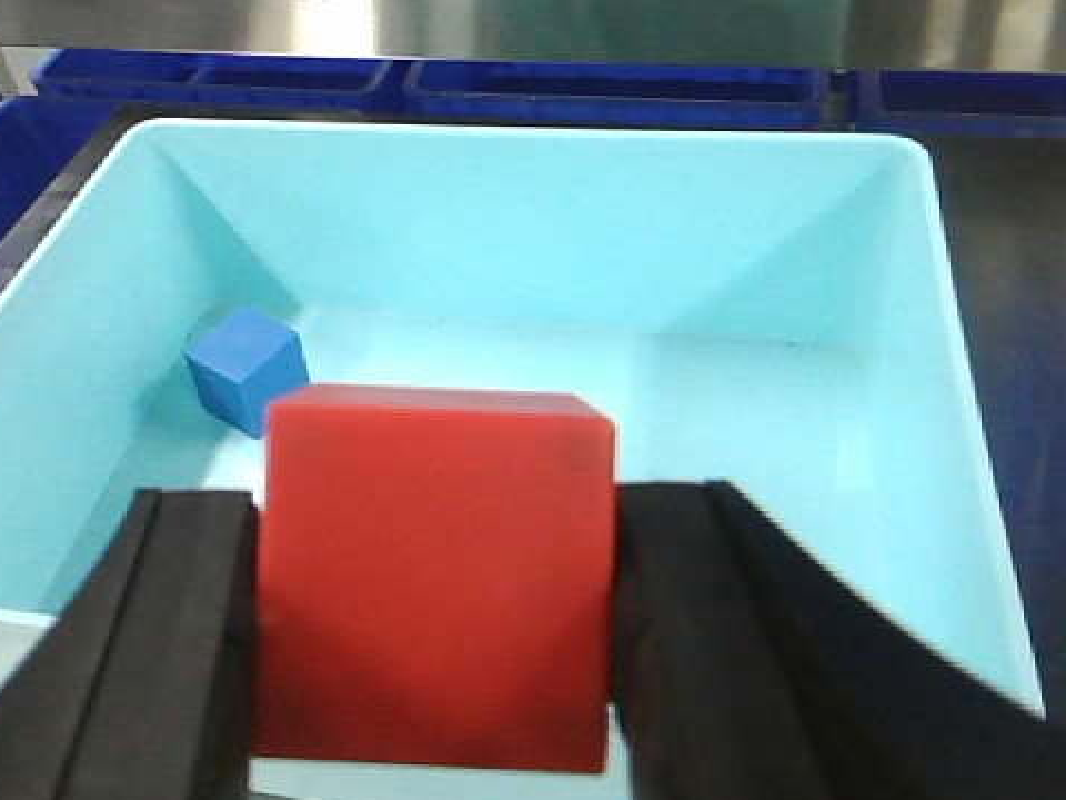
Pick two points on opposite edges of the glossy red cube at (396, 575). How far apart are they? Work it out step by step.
True size ≈ 3.3 cm
Opposite edges: (258, 570), (611, 585)
Apparent size = √((611 − 258)² + (585 − 570)²) = 353 px
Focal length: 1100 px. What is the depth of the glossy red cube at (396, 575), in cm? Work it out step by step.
Depth = focal length × true size ÷ apparent size = 1100 × 3.3 ÷ 353 = 10.3 cm
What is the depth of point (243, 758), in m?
0.095
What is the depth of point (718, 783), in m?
0.070
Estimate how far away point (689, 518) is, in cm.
9.9
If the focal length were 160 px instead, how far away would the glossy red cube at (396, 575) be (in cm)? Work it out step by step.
Depth = focal length × true size ÷ apparent size = 160 × 3.3 ÷ 353 = 1.5 cm
